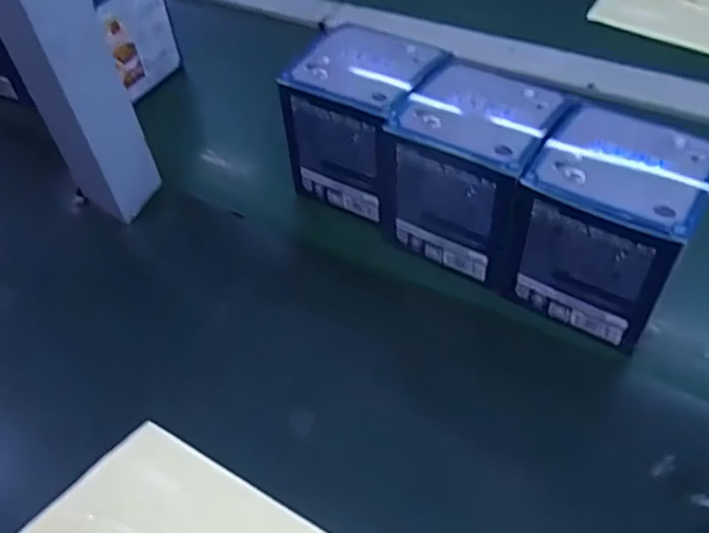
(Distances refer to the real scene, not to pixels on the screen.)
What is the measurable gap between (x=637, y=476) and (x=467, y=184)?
16.9 centimetres

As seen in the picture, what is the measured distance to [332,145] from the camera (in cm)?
40.8

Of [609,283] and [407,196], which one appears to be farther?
[407,196]

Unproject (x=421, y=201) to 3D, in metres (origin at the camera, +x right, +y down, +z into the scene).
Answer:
(0.039, -0.038, 0.379)

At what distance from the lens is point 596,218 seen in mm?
307

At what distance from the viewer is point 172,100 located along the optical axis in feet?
1.885

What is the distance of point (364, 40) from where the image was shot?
0.413 metres

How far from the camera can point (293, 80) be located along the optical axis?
391 mm

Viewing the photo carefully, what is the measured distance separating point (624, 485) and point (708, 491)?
0.121 feet

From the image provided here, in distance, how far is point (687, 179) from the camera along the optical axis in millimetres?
305

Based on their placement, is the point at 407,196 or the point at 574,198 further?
the point at 407,196

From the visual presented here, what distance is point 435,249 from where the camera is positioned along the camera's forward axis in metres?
0.398

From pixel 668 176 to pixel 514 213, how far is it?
74mm

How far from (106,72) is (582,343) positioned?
0.322 metres

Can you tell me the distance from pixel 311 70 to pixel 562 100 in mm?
149

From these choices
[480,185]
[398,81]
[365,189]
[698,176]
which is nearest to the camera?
[698,176]

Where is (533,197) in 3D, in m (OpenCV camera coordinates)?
(0.090, -0.035, 0.325)

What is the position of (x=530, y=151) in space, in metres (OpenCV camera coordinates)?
(0.090, -0.058, 0.328)

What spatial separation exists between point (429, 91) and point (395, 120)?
0.100ft

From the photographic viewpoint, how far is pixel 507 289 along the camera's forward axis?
0.382m

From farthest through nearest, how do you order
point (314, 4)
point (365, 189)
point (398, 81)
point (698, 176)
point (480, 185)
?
point (314, 4) > point (365, 189) > point (398, 81) > point (480, 185) > point (698, 176)

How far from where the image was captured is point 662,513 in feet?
0.997

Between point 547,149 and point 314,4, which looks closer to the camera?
point 547,149
